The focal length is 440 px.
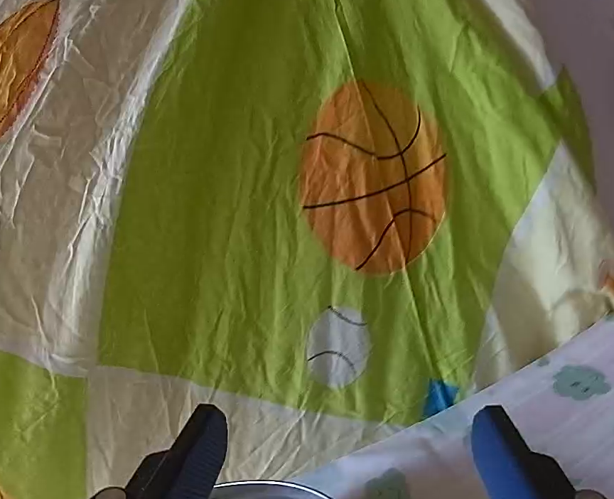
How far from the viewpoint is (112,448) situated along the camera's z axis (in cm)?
36.2

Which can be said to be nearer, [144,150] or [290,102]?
[144,150]

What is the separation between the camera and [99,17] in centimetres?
33.0

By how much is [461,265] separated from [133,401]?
1.064 feet

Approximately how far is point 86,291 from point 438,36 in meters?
0.382

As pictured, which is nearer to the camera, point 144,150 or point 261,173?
point 144,150

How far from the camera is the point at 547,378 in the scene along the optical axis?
339 mm

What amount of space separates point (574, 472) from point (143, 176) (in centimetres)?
38.8

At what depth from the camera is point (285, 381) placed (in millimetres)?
375

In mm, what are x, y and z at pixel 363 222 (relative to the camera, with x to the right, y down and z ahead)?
(48, -23, 368)

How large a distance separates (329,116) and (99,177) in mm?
201

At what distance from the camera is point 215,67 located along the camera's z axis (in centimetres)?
34.8

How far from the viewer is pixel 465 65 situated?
0.353 meters

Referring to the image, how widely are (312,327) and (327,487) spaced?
5.54 inches

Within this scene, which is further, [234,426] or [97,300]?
[234,426]

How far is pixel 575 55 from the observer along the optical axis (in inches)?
15.44

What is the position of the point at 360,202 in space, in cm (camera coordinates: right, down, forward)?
(4.5, -4.0, 36.7)

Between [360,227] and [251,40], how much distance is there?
195 millimetres

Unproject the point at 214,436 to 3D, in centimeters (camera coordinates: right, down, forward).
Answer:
(-2.5, 4.7, 10.4)

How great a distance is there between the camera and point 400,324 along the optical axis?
37.6cm

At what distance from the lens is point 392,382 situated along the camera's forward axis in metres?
0.379
